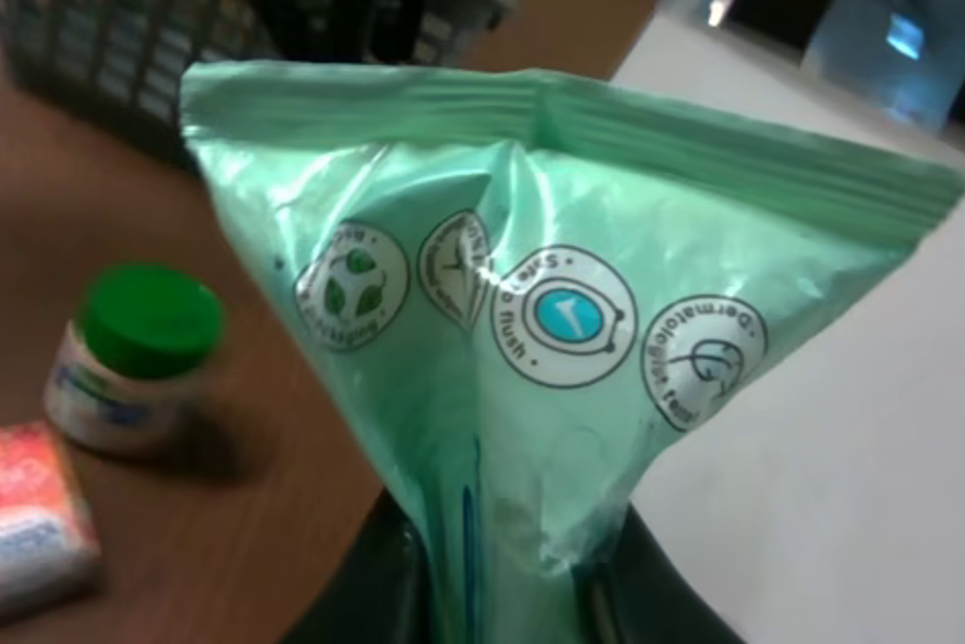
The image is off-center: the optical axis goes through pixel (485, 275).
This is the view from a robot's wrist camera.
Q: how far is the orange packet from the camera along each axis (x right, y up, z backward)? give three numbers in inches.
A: [-7.9, -4.2, -10.6]
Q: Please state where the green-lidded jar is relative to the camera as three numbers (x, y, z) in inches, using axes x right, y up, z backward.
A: [-6.5, -1.2, -12.5]
